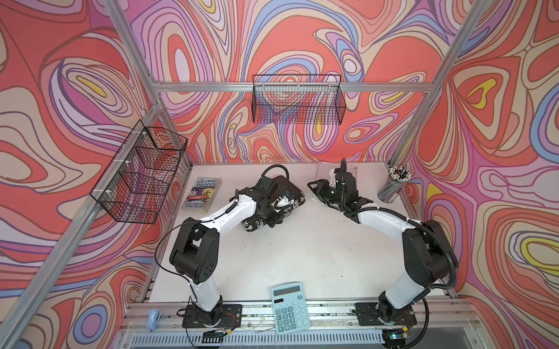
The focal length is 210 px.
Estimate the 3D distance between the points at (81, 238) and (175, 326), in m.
0.415
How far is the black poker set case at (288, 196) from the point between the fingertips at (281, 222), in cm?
14.4
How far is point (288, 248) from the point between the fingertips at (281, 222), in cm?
11.9
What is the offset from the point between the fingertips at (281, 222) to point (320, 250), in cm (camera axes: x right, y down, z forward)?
16.8, 12.3, 1.6
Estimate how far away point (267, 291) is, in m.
0.781
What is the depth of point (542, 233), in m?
0.544
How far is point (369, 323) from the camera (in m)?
0.730
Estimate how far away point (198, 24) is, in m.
0.760
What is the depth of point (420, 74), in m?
0.892
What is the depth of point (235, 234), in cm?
95.5
